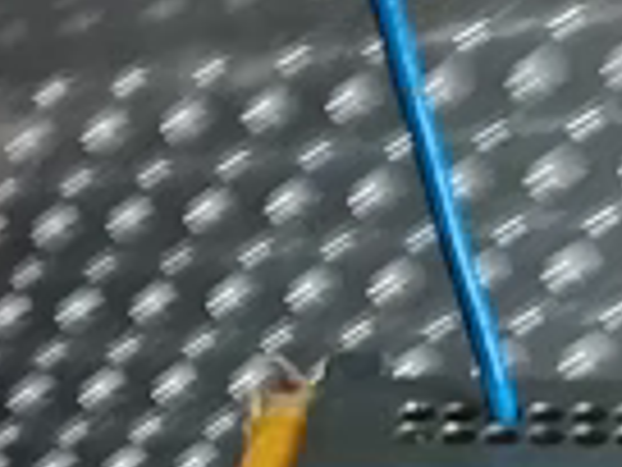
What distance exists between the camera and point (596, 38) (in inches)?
10.84

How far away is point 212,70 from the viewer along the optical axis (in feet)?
1.037

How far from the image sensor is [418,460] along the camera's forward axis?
11.3 cm

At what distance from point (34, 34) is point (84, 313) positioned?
0.212 feet

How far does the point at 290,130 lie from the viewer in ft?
1.020

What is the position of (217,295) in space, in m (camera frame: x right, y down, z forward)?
(-0.021, 0.014, 0.328)

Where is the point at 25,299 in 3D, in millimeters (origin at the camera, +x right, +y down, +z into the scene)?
(-67, 17, 348)

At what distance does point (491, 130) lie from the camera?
28.8 cm

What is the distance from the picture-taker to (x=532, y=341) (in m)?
0.294

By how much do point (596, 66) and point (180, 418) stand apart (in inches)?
5.26

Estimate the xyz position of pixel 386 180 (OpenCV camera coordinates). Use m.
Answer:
(0.016, -0.012, 0.304)

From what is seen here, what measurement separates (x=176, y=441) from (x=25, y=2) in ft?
0.346

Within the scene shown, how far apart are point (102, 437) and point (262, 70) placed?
0.101 metres

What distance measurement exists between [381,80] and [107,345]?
3.83 inches

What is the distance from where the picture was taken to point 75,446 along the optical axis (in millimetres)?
352

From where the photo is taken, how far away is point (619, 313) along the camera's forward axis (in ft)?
0.935

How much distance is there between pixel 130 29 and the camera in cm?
32.1

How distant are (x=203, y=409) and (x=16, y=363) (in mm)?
50
